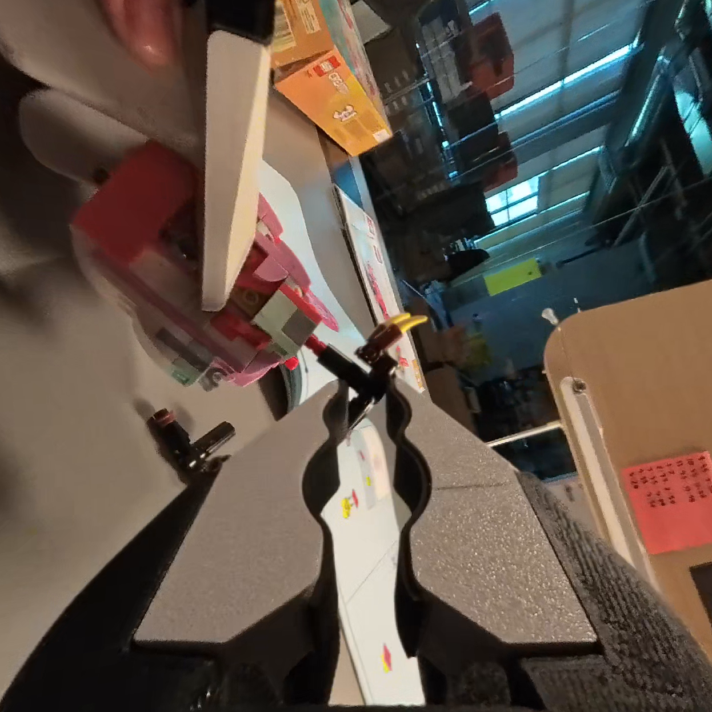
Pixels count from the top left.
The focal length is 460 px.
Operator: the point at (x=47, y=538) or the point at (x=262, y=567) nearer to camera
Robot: The point at (x=262, y=567).
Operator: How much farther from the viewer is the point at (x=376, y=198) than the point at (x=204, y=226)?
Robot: Close to 4.384 m.
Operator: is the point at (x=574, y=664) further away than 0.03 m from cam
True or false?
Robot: True.
